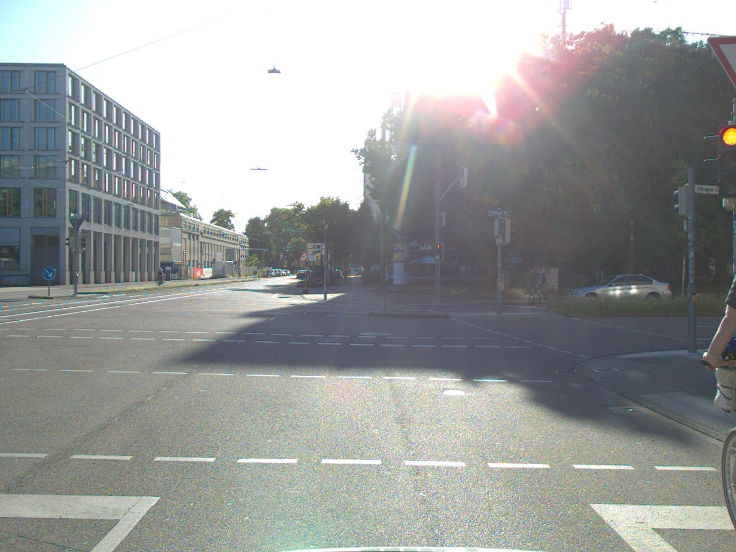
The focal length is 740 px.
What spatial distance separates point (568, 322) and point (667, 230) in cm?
2240

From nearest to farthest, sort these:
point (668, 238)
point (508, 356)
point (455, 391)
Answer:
1. point (455, 391)
2. point (508, 356)
3. point (668, 238)

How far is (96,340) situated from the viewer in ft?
52.6

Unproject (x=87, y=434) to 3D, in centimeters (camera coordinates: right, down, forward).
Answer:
(-267, 143, 712)

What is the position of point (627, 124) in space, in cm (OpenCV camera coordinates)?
(1464, -814, 4162)

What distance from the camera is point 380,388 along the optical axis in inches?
400

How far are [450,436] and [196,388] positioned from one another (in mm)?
4113

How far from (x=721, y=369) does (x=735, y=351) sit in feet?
0.40

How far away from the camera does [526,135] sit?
43.4 meters

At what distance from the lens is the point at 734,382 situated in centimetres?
430

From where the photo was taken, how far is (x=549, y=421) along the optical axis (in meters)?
8.14

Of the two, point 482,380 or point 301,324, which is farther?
point 301,324

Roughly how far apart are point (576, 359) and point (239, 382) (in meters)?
6.65

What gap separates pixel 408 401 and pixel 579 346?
820cm

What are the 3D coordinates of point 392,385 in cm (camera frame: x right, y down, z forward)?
(34, 147, 1045)

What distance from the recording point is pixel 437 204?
40.7m

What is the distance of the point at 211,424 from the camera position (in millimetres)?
7655

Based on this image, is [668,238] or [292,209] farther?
[292,209]

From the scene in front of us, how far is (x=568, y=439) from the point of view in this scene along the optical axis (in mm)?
7437

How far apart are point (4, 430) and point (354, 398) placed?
4.06 m

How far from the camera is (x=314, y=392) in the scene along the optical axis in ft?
32.3

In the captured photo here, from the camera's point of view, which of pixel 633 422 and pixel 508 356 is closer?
pixel 633 422

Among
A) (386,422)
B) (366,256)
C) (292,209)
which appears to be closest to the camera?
(386,422)
